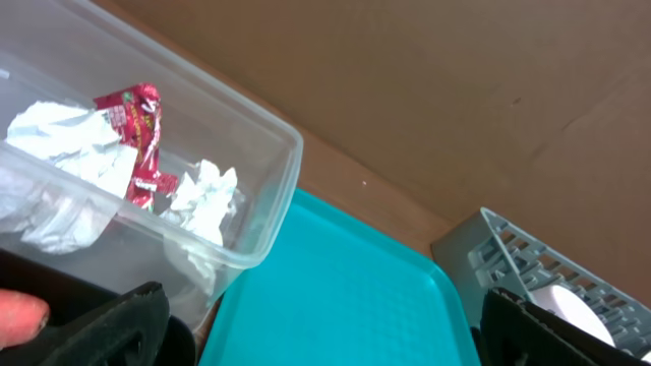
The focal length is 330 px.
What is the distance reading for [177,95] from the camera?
0.315m

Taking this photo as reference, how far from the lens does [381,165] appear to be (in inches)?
25.10

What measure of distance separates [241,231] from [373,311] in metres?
0.170

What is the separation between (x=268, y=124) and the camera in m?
0.324

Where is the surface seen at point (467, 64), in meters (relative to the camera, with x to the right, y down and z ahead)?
(0.223, -0.190, 0.521)

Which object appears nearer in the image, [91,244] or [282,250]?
[91,244]

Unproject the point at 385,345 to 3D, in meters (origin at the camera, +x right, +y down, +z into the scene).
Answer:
(0.060, 0.165, 0.337)

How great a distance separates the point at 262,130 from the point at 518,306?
28.3 centimetres

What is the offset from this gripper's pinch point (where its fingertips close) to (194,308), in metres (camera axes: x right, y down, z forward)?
(-0.090, 0.053, 0.132)

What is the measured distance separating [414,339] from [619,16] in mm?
521

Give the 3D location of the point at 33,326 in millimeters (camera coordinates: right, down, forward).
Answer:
(-159, 77, 177)

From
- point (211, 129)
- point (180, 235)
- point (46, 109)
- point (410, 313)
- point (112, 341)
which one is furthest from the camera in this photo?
point (410, 313)

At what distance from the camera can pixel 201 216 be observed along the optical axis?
24.9 cm

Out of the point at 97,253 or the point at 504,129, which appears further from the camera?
the point at 504,129

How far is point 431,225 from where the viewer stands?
0.622 metres

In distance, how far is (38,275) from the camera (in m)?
0.178

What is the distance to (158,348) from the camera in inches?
3.62

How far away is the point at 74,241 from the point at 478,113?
567mm

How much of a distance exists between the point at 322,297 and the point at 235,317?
100 mm

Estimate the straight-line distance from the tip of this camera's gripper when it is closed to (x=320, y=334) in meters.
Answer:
0.231

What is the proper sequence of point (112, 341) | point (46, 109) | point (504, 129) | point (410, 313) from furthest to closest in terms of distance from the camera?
point (504, 129) → point (410, 313) → point (46, 109) → point (112, 341)

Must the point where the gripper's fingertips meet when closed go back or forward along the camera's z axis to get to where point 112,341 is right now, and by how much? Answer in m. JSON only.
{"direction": "back", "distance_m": 0.023}

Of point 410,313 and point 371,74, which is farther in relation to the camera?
point 371,74

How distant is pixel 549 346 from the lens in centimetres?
6.8

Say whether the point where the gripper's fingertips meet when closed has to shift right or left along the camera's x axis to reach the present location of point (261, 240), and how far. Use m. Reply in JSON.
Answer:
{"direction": "left", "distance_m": 0.040}

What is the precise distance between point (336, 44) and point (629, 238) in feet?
2.212

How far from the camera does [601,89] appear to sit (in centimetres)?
51.0
